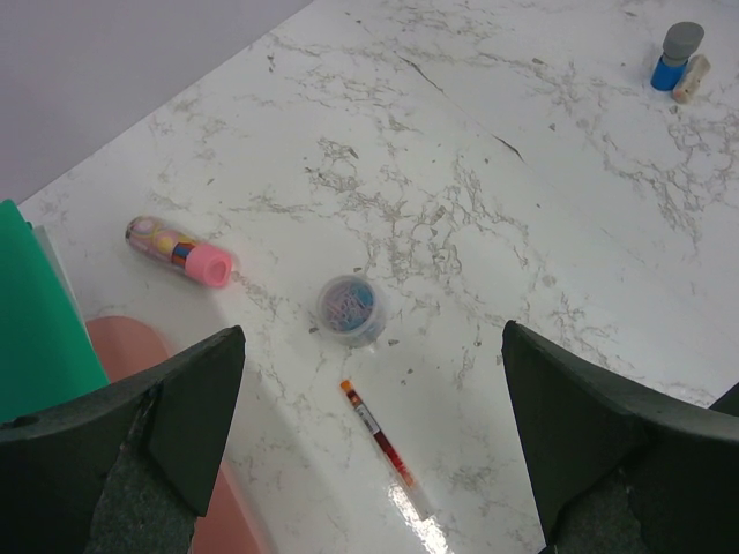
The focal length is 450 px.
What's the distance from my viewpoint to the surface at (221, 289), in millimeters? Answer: Approx. 514 mm.
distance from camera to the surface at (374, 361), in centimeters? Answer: Approx. 45.0 cm.
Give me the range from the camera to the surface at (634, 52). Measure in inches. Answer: Approx. 20.7 in.
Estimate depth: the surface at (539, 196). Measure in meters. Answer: Approx. 0.482 m.
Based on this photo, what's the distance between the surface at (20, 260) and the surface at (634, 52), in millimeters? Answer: Approx. 641 mm.
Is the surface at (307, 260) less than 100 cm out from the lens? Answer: Yes.
